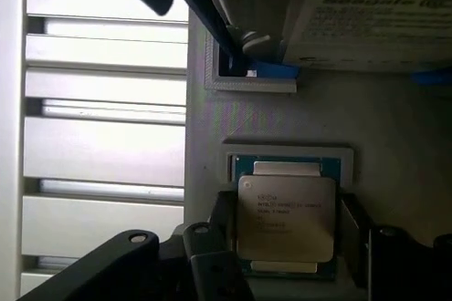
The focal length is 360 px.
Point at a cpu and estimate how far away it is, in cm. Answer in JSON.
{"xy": [286, 214], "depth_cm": 15.0}
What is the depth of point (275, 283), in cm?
15.9
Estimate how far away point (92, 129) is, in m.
0.175
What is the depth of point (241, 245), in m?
0.150
